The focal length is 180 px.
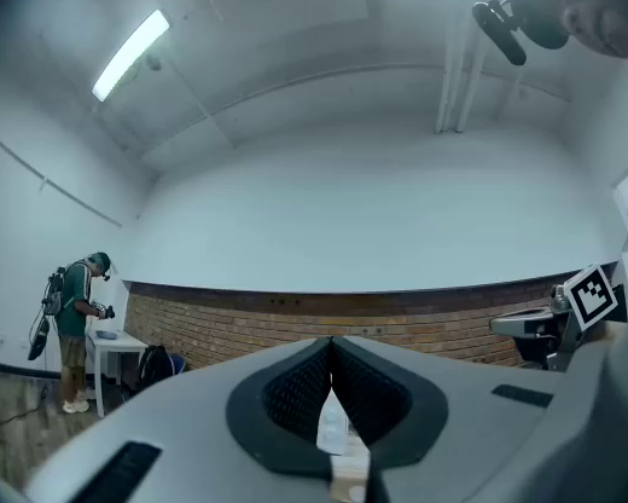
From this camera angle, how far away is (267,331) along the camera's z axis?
1.21 metres

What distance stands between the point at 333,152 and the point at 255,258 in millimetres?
1096

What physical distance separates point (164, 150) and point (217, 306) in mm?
2251

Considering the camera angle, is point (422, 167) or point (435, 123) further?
point (435, 123)

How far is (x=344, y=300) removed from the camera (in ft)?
3.76

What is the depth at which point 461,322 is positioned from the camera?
2.902ft

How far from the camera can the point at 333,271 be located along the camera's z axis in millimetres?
1102

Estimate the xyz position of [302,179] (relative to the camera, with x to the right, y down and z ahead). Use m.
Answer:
(-0.097, -0.591, 1.438)

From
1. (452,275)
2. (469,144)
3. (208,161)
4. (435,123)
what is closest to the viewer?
(452,275)

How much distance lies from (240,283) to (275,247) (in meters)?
0.36

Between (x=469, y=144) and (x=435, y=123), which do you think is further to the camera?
(x=435, y=123)

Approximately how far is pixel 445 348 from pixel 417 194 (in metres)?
1.03

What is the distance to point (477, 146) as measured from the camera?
1.13m

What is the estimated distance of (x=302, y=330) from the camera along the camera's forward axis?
1.15m

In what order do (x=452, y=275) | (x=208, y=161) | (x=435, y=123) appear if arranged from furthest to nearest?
(x=208, y=161) > (x=435, y=123) > (x=452, y=275)

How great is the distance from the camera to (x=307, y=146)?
158.4 cm

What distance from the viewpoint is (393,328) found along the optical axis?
1.00 metres

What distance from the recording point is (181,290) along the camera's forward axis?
1.57 m

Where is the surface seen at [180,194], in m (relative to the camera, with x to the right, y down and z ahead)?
(-1.637, -0.698, 1.917)

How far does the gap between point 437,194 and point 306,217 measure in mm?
960

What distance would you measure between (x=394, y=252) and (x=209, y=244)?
4.757 feet

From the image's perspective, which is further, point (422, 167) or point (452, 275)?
point (422, 167)

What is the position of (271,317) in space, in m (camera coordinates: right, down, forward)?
(-0.306, 0.467, 1.239)
